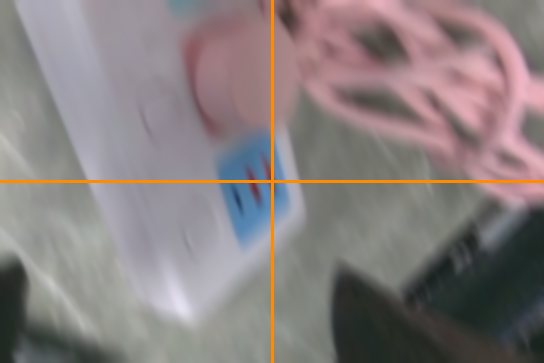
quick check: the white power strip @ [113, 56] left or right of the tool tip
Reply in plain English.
Horizontally, the white power strip @ [113, 56] is offset from the gripper to the left.
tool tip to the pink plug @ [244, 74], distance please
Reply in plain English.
Distance from the fingertips to the pink plug @ [244, 74]: 6.3 centimetres.
